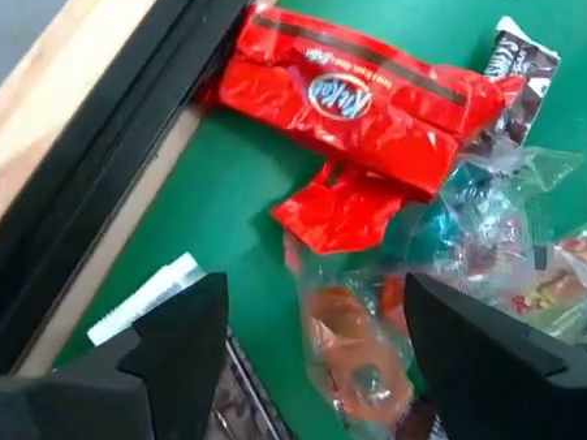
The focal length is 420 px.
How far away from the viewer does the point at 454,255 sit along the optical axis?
0.415ft

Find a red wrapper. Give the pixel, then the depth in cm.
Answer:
(366, 107), 11.4 cm

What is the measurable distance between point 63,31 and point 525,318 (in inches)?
6.12

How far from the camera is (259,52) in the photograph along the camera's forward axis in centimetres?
11.6

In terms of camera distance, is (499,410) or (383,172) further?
(383,172)

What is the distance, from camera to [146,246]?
0.12 metres

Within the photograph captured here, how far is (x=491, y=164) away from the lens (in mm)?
140

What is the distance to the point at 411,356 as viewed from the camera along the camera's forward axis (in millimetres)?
130

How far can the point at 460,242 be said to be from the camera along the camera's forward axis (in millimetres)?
128

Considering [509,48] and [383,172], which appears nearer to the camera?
[383,172]

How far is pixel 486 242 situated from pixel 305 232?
0.191 ft

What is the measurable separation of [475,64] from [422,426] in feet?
0.43

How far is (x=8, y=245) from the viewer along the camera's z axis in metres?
0.09

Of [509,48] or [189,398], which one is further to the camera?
[509,48]

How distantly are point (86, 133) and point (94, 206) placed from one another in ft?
0.06

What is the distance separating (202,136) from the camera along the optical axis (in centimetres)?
12.4

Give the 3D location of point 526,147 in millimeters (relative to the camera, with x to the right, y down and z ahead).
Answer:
(88, -27, 161)

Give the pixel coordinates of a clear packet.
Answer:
(353, 361)

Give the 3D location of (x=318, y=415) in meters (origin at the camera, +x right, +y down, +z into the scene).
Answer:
(0.007, 0.060, 0.128)
